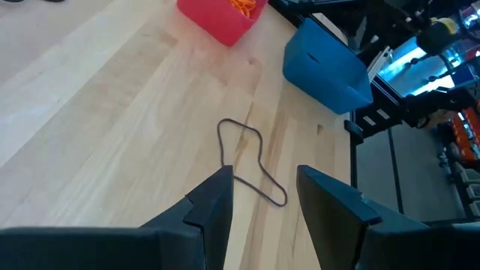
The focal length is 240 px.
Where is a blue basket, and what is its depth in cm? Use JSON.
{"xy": [331, 60], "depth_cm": 54.0}
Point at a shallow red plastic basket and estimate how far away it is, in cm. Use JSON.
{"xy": [219, 18], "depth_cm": 37.1}
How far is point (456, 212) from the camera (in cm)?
259.8
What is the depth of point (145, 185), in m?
0.246
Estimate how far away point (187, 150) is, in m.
0.288
